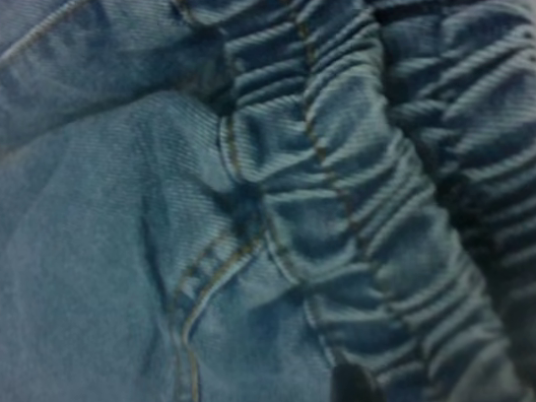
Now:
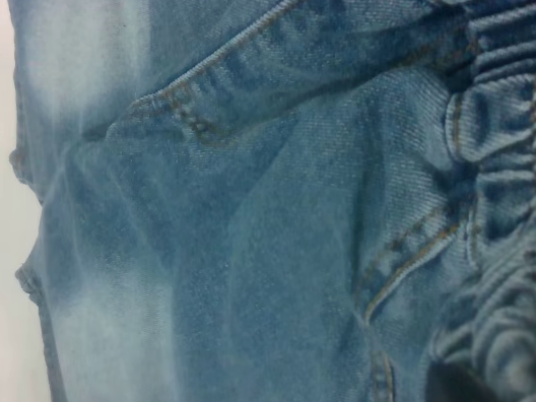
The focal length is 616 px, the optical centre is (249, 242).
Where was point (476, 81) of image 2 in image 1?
[240, 103]
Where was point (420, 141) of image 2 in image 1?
[195, 164]
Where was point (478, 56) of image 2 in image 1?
[237, 78]
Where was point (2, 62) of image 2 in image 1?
out of view
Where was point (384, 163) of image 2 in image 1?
[165, 185]
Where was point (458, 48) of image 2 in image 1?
[219, 71]
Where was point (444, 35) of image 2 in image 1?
[208, 60]
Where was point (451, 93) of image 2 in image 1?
[220, 116]
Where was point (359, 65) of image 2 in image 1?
[134, 86]
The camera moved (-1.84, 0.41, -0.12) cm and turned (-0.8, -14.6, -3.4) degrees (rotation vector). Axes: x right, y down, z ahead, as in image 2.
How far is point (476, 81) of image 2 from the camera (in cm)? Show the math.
In image 1: (240, 103)
Lens distortion: small
Without the rotation = (240, 103) rotated by (0.8, 14.6, 3.4) degrees = (409, 94)
Disparity in x = 409 - 476 = -67 px
Pixels from centre = 409 - 249 = 160 px
Depth = (focal length * move right - pixels from centre * move ahead) / disparity = (616 * (-1.84) - 160 * (-0.12)) / (-67) = (-1133.44 - (-19.2)) / (-67) = -1114.24 / (-67) = 16.6 cm
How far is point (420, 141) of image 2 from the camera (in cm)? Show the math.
In image 1: (195, 164)
Lens distortion: small
Without the rotation = (195, 164) rotated by (0.8, 14.6, 3.4) degrees = (358, 156)
Disparity in x = 358 - 420 = -62 px
Pixels from centre = 358 - 249 = 109 px
Depth = (focal length * move right - pixels from centre * move ahead) / disparity = (616 * (-1.84) - 109 * (-0.12)) / (-62) = (-1133.44 - (-13.08)) / (-62) = -1120.36 / (-62) = 18.1 cm
